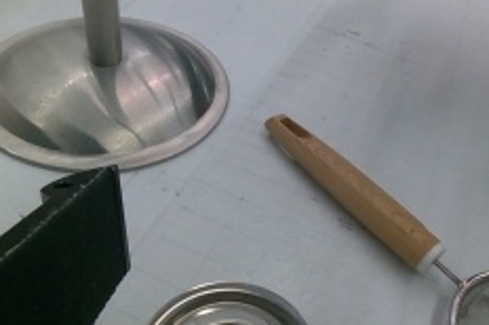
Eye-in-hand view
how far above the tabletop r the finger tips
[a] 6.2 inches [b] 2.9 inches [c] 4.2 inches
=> [c]
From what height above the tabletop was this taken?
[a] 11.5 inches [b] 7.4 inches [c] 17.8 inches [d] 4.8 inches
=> [b]
